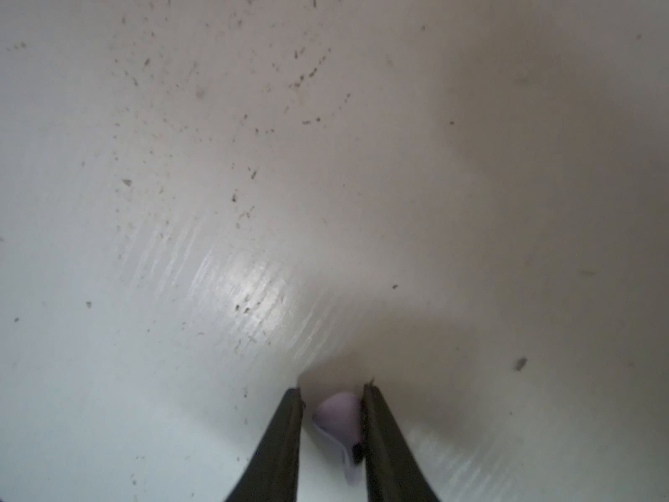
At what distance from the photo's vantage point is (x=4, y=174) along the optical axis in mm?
93

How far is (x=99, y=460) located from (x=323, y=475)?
0.084 metres

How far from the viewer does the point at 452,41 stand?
0.264 ft

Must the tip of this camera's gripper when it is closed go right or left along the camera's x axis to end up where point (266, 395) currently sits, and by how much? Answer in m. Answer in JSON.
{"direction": "left", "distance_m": 0.022}

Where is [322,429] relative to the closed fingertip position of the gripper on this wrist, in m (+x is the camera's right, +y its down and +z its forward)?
(-0.002, 0.008, 0.000)

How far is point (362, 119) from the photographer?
85 mm

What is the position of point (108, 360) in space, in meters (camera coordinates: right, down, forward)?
(-0.081, 0.037, 0.101)

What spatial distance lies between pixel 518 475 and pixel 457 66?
4.96 inches

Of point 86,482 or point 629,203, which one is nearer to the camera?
point 629,203

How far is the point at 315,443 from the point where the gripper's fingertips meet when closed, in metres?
0.018

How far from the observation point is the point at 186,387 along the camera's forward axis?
0.331ft

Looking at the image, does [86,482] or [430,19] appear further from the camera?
[86,482]

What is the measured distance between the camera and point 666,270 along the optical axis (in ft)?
0.276

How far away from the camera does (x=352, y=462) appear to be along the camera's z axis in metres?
0.094

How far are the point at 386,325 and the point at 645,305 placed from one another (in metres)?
0.078

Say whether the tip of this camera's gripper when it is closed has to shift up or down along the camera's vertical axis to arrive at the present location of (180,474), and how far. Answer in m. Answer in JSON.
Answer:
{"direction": "down", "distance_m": 0.029}

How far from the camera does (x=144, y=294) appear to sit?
0.316 feet

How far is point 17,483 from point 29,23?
0.156 meters

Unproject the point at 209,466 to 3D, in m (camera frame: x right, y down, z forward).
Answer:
(-0.046, 0.074, 0.105)

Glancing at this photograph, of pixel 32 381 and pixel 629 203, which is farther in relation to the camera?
pixel 32 381

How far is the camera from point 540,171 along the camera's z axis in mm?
83

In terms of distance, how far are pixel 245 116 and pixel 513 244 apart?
0.090 m

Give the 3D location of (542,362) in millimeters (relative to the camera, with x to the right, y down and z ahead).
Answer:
(67, 33, 92)

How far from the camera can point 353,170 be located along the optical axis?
0.285 feet

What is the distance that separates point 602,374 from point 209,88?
0.150 meters
